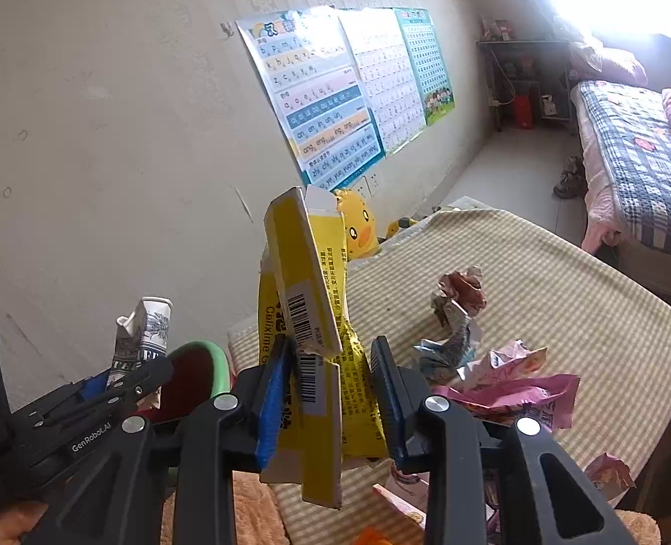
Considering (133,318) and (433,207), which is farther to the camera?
(433,207)

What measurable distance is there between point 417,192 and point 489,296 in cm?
99.7

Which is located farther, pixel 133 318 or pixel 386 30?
pixel 386 30

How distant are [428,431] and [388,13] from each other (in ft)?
4.612

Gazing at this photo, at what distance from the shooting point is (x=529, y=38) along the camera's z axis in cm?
155.9

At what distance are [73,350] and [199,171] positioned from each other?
0.487 metres

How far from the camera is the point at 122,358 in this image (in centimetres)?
18.3

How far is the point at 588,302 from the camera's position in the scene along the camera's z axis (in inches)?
12.26

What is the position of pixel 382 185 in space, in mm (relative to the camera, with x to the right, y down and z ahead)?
(174, -322, 1106)

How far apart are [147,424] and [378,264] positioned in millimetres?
477

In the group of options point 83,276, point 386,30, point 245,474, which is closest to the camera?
point 245,474

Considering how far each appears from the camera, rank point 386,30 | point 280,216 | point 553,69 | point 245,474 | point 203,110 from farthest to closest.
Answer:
point 553,69
point 386,30
point 203,110
point 245,474
point 280,216

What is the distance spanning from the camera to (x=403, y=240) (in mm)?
549

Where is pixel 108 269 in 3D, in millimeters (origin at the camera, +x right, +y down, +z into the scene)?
(-460, -5, 505)

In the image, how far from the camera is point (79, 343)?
0.474m

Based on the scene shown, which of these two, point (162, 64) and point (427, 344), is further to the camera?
point (162, 64)

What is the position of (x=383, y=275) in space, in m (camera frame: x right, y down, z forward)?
(0.077, 0.005, 0.496)

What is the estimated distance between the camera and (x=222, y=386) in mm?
353

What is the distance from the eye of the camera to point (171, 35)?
455 millimetres

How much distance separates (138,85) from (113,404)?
628 mm

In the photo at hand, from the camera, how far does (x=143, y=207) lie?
53.9 centimetres

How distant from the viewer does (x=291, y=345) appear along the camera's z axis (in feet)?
0.366

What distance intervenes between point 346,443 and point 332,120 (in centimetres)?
92.4
